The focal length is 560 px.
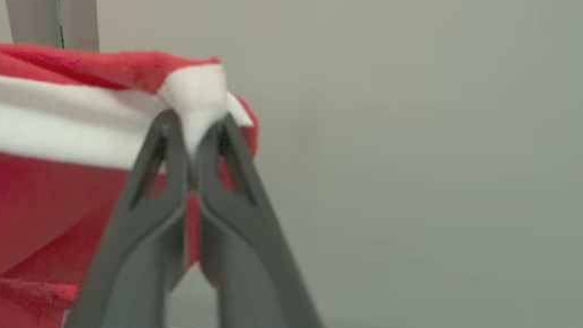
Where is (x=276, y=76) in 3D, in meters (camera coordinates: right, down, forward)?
(-0.011, -0.067, 0.431)

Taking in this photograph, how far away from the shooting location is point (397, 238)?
0.53m

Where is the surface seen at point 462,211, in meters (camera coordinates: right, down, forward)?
(0.139, 0.037, 0.513)

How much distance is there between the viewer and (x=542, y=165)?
48.4 cm

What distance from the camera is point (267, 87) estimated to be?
1.434ft

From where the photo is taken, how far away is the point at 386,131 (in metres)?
0.46

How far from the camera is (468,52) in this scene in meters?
0.42

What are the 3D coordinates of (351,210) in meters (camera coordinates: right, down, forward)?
(0.049, 0.038, 0.514)

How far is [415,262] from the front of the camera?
0.55m

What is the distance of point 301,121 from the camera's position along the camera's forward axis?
0.46 metres

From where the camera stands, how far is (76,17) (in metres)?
0.40

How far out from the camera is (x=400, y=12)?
40.2 centimetres
